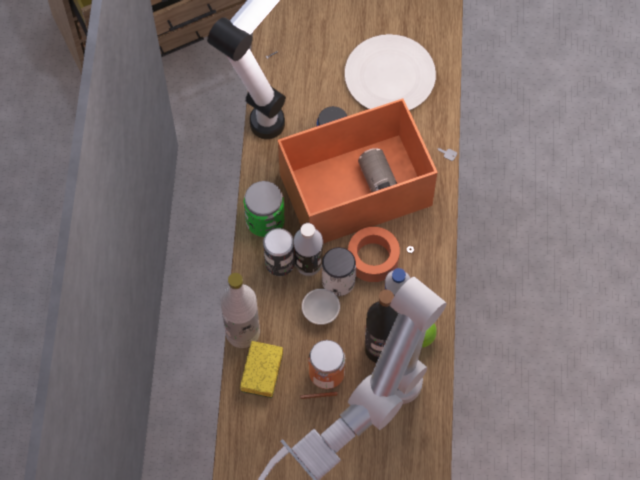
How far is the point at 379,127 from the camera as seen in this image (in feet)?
11.409

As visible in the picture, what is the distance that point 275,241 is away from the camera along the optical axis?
10.862 ft

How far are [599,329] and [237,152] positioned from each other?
1.191 metres

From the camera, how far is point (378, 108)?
339.2cm

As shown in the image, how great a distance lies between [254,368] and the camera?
3285 millimetres

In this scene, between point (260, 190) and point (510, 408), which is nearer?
point (260, 190)

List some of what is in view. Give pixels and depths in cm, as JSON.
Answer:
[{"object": "bottle", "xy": [379, 325], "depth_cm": 313.9}]

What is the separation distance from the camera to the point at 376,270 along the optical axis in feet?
11.030

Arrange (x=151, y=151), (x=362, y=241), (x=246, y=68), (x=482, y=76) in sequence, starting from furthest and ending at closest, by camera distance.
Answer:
(x=482, y=76)
(x=151, y=151)
(x=362, y=241)
(x=246, y=68)

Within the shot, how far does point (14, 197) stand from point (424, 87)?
1.490 meters

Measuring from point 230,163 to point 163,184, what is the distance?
0.324m

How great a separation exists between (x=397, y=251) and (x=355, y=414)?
53.6 centimetres

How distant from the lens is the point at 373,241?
11.259ft

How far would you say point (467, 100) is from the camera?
463.2 cm

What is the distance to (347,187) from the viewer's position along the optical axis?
3496 mm

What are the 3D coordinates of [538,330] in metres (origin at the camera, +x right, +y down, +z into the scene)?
(0.623, 0.258, 4.325)

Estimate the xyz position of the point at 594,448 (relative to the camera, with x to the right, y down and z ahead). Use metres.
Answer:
(0.757, 0.575, 4.182)

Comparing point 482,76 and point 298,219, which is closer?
point 298,219
